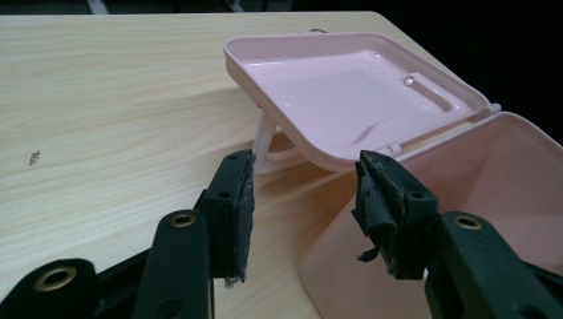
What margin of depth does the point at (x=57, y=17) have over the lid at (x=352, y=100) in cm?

8.8 centimeters

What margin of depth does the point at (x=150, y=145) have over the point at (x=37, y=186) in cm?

5.2 centimeters

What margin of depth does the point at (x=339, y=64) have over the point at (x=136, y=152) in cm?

4.3 centimeters

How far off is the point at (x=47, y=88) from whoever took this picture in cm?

28.6 centimeters

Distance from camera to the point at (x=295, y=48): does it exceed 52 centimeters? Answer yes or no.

no

